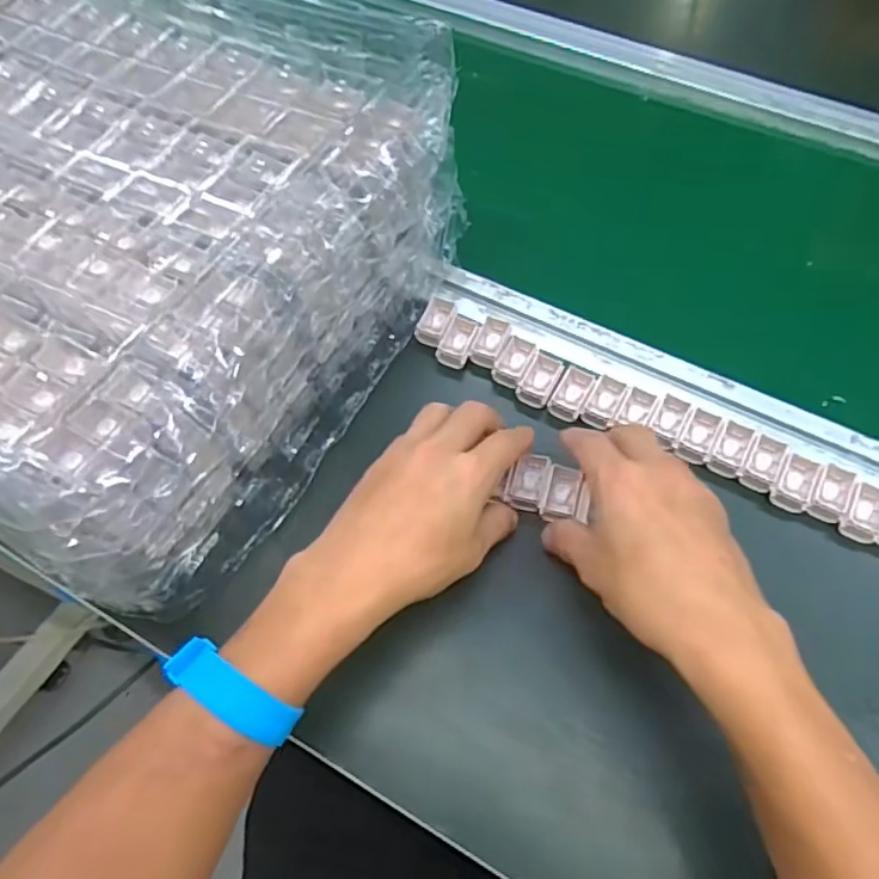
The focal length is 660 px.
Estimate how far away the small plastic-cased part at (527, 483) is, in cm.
42.2
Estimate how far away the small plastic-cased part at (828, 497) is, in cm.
41.5
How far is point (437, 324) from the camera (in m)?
0.478
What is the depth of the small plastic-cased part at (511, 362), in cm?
46.5
